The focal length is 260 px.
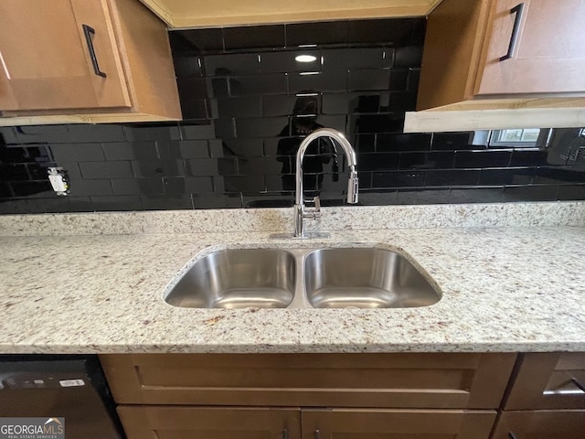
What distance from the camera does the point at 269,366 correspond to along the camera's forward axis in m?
0.61

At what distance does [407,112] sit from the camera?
1.01 metres

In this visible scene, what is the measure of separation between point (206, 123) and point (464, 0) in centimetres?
90

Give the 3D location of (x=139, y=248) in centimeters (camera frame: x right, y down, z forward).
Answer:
(-60, 11, 103)

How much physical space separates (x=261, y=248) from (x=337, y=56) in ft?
2.55

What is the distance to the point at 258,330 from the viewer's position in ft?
1.93

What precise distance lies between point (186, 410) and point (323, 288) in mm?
601

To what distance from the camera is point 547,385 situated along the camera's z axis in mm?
603

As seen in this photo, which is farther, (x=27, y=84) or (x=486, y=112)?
(x=486, y=112)

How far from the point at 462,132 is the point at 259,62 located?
827mm

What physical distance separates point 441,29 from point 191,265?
113 cm

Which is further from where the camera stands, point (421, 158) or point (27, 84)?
point (421, 158)

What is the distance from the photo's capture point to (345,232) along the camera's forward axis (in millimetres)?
1112

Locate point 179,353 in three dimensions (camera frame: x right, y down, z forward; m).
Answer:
(-0.26, 0.30, 0.59)

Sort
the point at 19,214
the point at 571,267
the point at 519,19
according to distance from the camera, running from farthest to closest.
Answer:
the point at 19,214
the point at 571,267
the point at 519,19

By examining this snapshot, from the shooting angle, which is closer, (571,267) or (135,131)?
(571,267)

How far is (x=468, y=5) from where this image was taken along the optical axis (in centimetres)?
68

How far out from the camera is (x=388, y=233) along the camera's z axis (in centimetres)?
109

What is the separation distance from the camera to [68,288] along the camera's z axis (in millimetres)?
776

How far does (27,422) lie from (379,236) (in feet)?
3.91

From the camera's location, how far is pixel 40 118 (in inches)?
39.9

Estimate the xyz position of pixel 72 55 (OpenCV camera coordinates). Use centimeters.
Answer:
(-57, -43, 68)

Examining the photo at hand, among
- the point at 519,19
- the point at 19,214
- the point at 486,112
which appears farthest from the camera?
the point at 19,214
